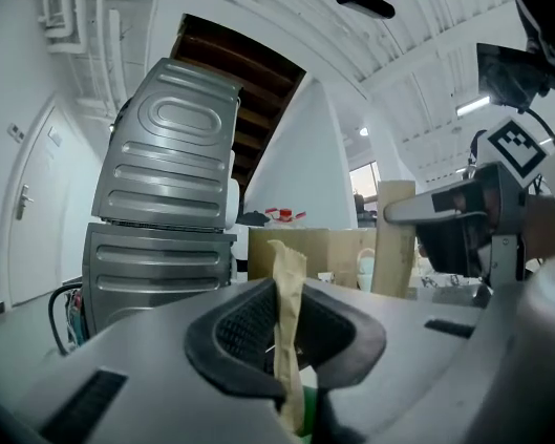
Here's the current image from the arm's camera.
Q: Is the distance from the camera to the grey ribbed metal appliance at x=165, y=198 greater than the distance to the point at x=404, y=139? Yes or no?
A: No
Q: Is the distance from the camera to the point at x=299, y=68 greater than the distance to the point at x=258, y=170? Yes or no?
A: No
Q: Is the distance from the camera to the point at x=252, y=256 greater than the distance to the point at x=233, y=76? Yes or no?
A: No
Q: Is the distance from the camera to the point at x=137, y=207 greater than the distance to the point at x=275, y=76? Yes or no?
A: No
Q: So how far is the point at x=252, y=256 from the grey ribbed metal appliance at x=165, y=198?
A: Looks like 0.542 m.
